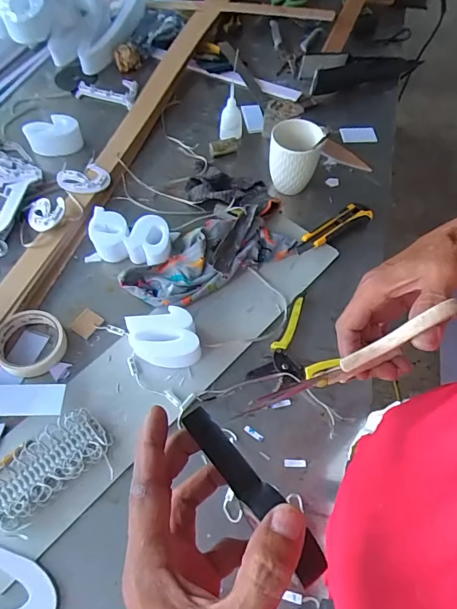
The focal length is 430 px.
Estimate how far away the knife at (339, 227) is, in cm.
69.0
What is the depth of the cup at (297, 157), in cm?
71.2
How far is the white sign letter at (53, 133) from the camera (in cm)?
77.7
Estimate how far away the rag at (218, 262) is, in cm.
64.4
